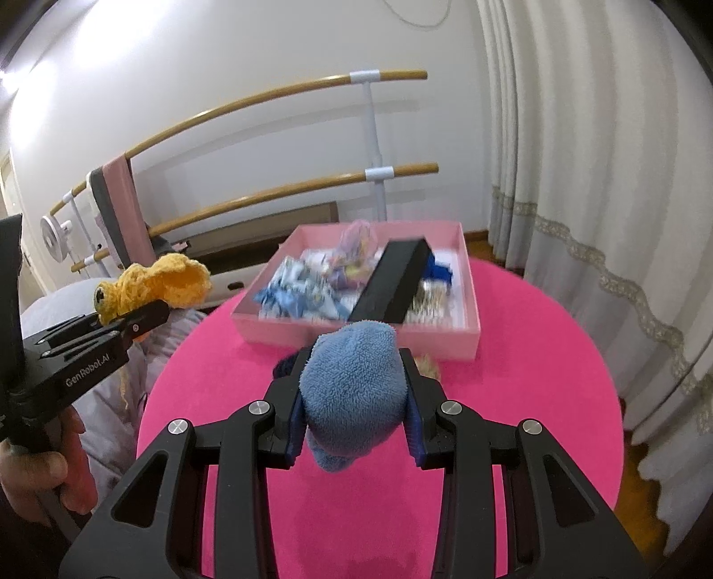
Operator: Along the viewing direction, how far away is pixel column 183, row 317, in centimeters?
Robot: 72.1
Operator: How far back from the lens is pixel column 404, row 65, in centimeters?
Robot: 111.5
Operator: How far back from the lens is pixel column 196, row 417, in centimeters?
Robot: 25.2
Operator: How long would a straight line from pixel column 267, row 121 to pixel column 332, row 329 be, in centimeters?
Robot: 141.2
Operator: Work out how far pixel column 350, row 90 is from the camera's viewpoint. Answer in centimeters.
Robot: 118.2
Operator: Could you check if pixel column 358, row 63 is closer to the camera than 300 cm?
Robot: Yes.
